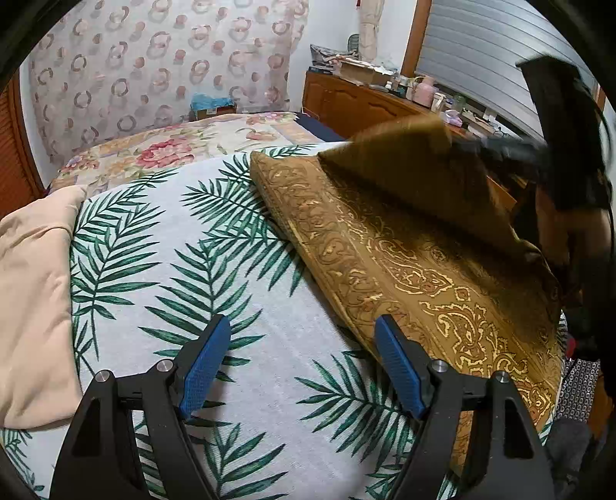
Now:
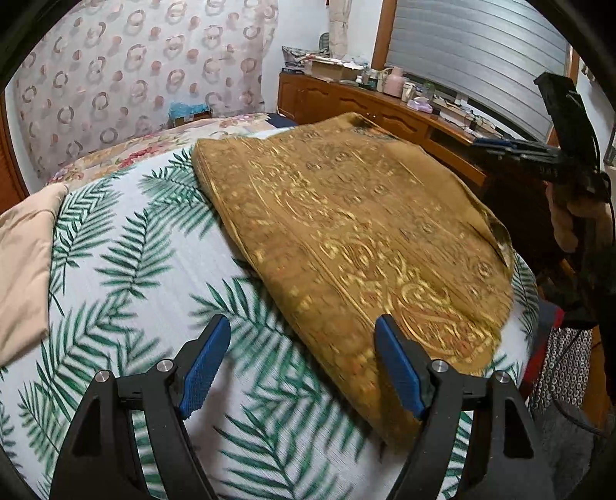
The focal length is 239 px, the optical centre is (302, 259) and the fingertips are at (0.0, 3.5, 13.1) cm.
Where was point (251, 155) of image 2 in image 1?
[323, 182]
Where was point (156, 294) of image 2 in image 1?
[246, 376]
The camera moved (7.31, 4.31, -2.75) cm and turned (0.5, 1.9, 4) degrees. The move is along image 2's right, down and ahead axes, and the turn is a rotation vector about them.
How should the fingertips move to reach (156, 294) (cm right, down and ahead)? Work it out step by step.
In image 1: (246, 376)
Lens distortion: too large to triangulate
Estimated depth ≈ 14.5 cm
Right of the camera ≈ -10.3 cm
Down from the camera ≈ 2.5 cm
From the fingertips = (right, down, depth) − fingertips = (-10.3, 2.5, 14.5) − (0.0, 3.5, 13.1) = (-10.3, -1.0, 1.4) cm
Would the fingertips close on that exact spot? no
